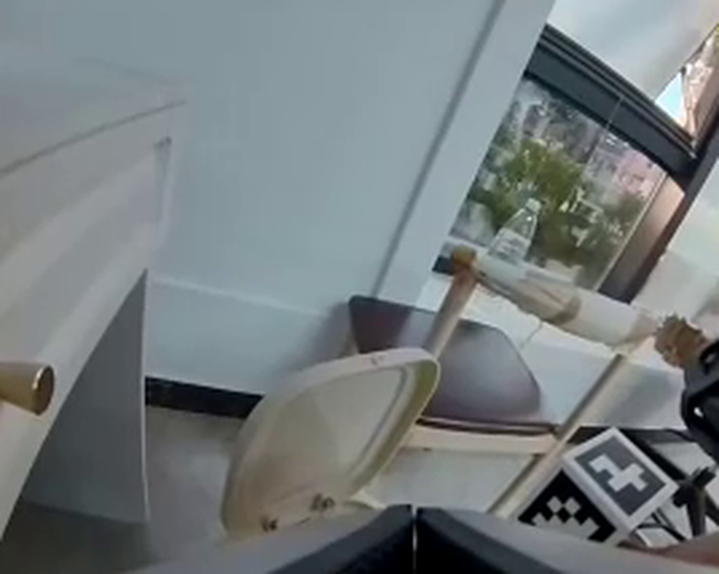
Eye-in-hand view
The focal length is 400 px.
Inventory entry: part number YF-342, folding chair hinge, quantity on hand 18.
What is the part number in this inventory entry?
YF-342

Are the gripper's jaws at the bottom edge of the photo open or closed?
Closed, or nearly so

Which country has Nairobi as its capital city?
Kenya

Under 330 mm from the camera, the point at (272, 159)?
Nope

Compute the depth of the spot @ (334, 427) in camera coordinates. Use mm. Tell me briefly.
337 mm or so.

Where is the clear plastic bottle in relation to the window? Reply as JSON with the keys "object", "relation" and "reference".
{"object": "clear plastic bottle", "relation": "next to", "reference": "window"}

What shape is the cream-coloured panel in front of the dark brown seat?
It is a flat panel with rounded corners and a raised rim.

